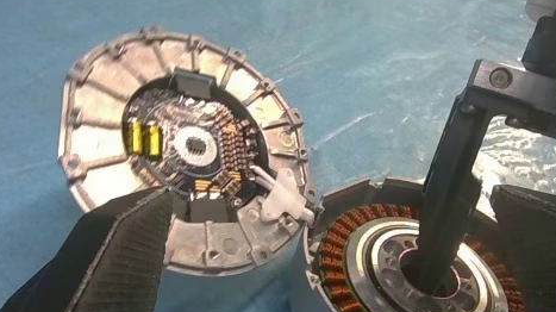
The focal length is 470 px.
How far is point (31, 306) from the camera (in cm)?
6.2
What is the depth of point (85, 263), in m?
0.068
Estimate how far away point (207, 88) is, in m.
0.174
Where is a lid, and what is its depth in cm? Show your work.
Location: (168, 110)
Edges: (70, 69), (301, 225)
Apparent span = sqrt((301 - 70)^2 + (225 - 69)^2) = 279 px
Real span ≈ 9.1 cm
Depth = focal length * real span / apparent span = 470 * 9.1 / 279 = 15.3 cm
